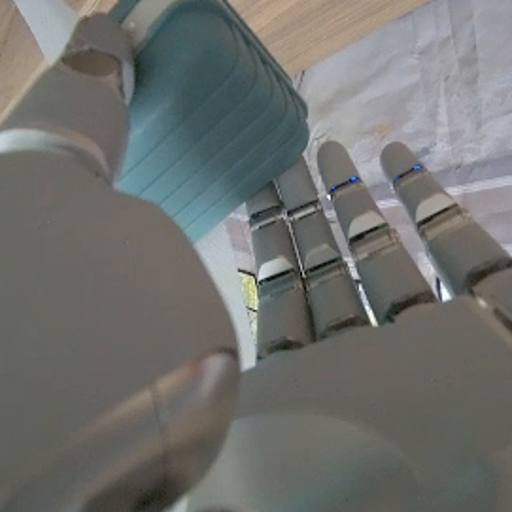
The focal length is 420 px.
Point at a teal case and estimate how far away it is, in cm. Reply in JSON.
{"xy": [216, 110], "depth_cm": 12.3}
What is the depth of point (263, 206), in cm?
15.4
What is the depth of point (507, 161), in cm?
44.4
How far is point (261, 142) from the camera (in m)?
0.140
